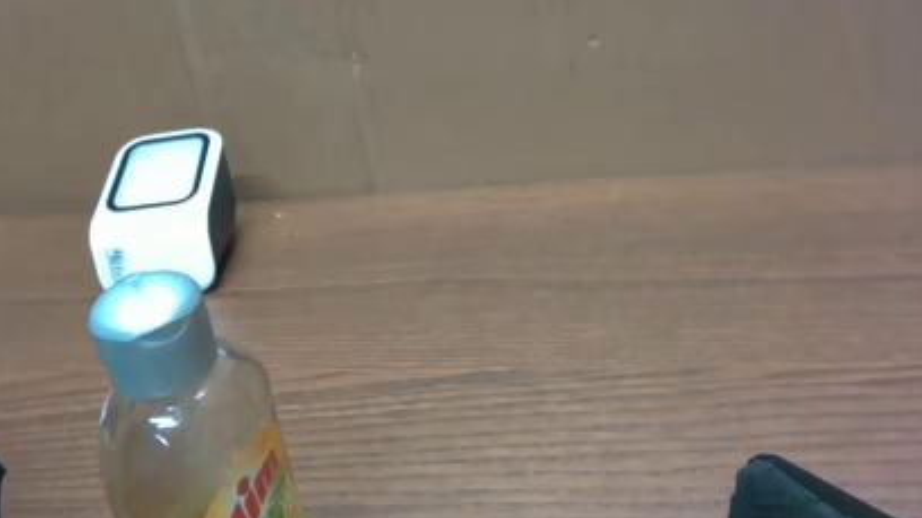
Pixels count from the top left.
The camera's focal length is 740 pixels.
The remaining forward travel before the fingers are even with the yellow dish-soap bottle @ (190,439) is 9cm.
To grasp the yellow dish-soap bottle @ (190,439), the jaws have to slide left.
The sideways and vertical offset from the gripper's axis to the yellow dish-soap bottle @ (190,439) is 6cm left and 7cm down.
